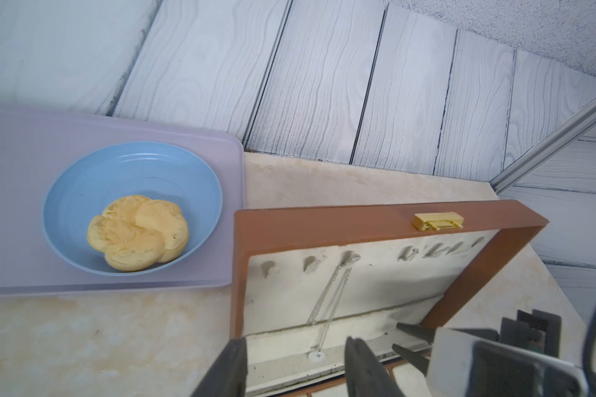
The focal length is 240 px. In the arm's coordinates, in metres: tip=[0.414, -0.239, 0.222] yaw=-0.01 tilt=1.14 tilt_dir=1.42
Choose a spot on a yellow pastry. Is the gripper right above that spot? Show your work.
Yellow pastry: at (139, 237)
Going straight down, the gripper lands at: (232, 381)
Error right in the image ≈ -0.122 m
Error up in the image ≈ 0.118 m
Image right, in the arm's axes = (cos(yaw), sin(yaw)) = (cos(-0.01), sin(-0.01)) = (1.000, -0.010)
Image up, in the arm's axes = (-sin(yaw), cos(yaw)) = (0.010, 1.000)
Move = error right · image right + error up · image up = -0.122 · (1.000, -0.010) + 0.118 · (0.010, 1.000) = (-0.121, 0.119) m
Target = tip + move = (0.414, -0.239) + (-0.121, 0.119) = (0.293, -0.120) m
Distance to move = √((-0.121)² + 0.119²) = 0.170 m
Lined up (within 0.02 m)? 0.170 ≥ 0.02, so no
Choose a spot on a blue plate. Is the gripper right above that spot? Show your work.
Blue plate: at (131, 175)
Going straight down, the gripper lands at: (232, 381)
Error right in the image ≈ -0.170 m
Error up in the image ≈ 0.217 m
Image right, in the arm's axes = (cos(yaw), sin(yaw)) = (cos(-0.01), sin(-0.01)) = (1.000, -0.010)
Image up, in the arm's axes = (-sin(yaw), cos(yaw)) = (0.010, 1.000)
Move = error right · image right + error up · image up = -0.170 · (1.000, -0.010) + 0.217 · (0.010, 1.000) = (-0.168, 0.219) m
Target = tip + move = (0.414, -0.239) + (-0.168, 0.219) = (0.246, -0.020) m
Distance to move = √((-0.168)² + 0.219²) = 0.276 m
Lined up (within 0.02 m)? 0.276 ≥ 0.02, so no
